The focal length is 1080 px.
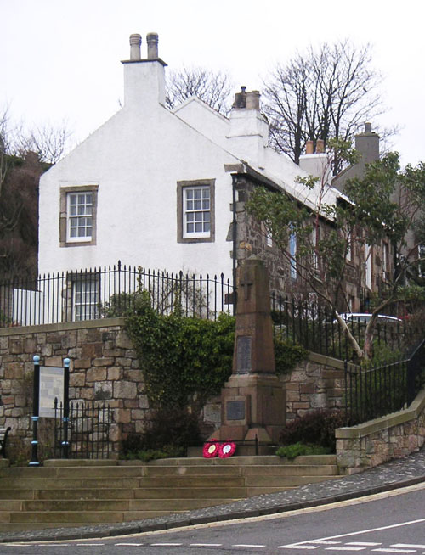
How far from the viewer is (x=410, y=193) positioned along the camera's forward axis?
25234mm

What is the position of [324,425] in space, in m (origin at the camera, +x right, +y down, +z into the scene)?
(2.02, 2.69, 19.56)

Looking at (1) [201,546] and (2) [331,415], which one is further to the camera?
(2) [331,415]

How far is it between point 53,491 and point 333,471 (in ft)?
15.8

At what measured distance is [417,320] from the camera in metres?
26.3

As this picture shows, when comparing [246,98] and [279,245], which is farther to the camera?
[246,98]

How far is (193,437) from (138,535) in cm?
667

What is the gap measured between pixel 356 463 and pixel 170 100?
3117 cm

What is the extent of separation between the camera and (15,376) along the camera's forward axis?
77.3ft

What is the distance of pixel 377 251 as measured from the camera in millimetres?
40250

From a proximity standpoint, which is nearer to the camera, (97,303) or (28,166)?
(97,303)

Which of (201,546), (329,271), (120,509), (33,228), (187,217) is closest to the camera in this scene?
(201,546)

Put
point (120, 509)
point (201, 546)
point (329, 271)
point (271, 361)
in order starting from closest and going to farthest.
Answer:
point (201, 546), point (120, 509), point (271, 361), point (329, 271)

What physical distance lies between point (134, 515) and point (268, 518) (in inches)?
109

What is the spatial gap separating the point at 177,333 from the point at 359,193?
5400mm

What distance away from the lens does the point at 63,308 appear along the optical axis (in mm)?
29141

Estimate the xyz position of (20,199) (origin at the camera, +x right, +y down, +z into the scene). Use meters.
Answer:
(-7.75, -3.18, 43.69)

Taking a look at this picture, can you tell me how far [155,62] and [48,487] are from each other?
15297mm

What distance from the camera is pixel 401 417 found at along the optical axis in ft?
63.5

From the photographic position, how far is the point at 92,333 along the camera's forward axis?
74.5 feet

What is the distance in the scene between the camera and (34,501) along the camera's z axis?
723 inches

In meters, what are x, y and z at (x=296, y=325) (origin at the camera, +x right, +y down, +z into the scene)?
(1.82, 1.05, 23.53)

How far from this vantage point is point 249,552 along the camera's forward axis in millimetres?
12320
